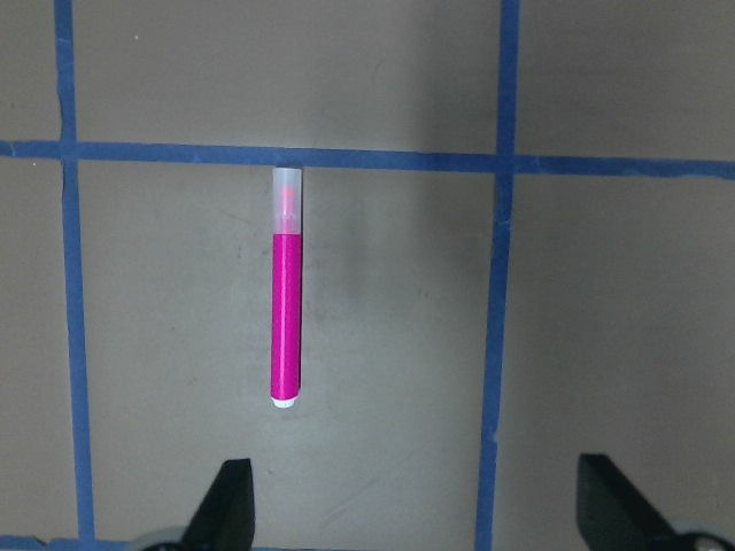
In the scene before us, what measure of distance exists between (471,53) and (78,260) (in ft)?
0.791

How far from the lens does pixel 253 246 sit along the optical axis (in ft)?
0.961

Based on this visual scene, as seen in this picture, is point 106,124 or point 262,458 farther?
point 262,458

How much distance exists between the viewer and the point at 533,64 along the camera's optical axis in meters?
0.270

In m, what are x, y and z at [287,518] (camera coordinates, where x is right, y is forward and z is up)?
(-0.050, 0.312, -0.143)

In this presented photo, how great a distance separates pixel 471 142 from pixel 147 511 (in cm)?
28.4

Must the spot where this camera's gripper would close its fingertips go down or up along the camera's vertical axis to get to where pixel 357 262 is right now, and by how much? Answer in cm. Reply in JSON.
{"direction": "up", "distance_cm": 6.5}

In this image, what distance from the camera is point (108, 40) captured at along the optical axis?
279 millimetres

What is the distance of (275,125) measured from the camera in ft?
0.917

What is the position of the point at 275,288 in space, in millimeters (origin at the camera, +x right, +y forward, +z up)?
(-53, 291, -8)

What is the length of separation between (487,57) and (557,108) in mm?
44

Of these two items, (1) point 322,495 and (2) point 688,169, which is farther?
(1) point 322,495

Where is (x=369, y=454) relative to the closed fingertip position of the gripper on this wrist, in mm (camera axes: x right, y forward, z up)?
(-14, 143, -44)

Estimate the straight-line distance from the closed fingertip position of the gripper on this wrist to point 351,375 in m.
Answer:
0.138

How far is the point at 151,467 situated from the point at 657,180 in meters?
0.327

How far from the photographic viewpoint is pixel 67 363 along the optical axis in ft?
1.007

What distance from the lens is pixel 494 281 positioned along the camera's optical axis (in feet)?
0.944

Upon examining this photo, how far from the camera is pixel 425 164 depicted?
0.911 feet

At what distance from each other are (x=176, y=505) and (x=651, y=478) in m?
0.278

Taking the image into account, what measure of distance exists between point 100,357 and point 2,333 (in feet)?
0.189

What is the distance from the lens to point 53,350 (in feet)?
1.003

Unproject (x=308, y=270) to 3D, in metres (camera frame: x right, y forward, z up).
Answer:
(-0.035, 0.288, 0.002)

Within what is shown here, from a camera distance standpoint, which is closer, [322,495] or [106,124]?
[106,124]

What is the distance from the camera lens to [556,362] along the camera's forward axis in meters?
0.294

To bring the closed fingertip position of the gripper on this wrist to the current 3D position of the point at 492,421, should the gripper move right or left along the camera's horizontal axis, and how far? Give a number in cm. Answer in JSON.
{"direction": "right", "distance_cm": 5.6}
